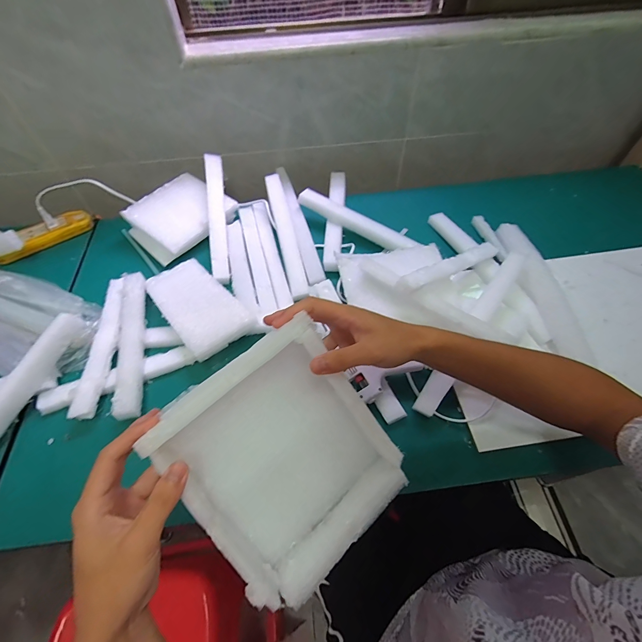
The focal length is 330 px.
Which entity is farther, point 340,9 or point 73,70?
point 340,9

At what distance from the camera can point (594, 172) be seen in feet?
2.244

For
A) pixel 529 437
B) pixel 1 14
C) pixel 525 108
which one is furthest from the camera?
pixel 525 108

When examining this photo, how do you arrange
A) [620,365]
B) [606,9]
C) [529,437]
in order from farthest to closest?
[606,9]
[620,365]
[529,437]

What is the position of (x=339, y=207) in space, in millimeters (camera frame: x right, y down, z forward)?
(36, -226, 659)

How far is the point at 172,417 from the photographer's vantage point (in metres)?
0.276

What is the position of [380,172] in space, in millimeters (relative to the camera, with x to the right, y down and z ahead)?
(161, -402, 896)

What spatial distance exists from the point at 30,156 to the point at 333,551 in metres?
0.999

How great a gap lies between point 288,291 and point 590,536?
1.250 meters

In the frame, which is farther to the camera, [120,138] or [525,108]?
[525,108]

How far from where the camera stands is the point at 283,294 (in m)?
0.575

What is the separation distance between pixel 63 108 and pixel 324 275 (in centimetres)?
66.0

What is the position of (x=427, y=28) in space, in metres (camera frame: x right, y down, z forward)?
(0.222, -0.612, 0.696)

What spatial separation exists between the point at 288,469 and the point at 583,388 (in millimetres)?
313

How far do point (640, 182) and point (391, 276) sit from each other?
2.021 feet

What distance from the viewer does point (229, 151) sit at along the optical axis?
2.633 ft

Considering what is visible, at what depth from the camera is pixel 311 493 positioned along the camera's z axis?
0.353 m

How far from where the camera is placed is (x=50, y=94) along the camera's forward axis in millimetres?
670

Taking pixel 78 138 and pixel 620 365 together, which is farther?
pixel 78 138

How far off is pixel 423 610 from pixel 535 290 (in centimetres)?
47.7

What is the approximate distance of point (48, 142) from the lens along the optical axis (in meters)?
0.736

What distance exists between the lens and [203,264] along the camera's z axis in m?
0.613

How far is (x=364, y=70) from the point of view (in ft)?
2.278
